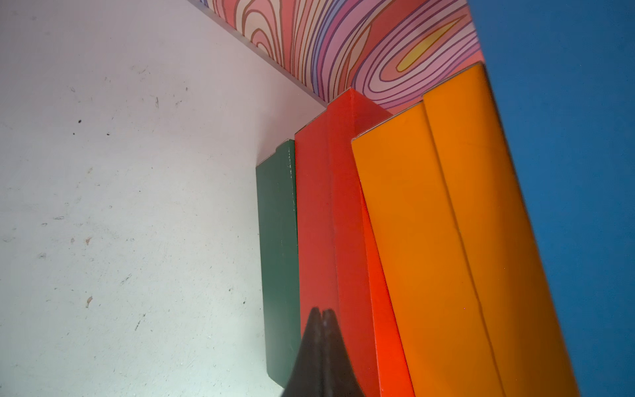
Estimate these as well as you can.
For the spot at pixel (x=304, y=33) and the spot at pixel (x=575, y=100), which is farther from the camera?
The spot at pixel (x=304, y=33).
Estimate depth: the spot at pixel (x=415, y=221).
187 mm.
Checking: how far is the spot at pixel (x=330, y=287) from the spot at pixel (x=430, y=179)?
149 mm.
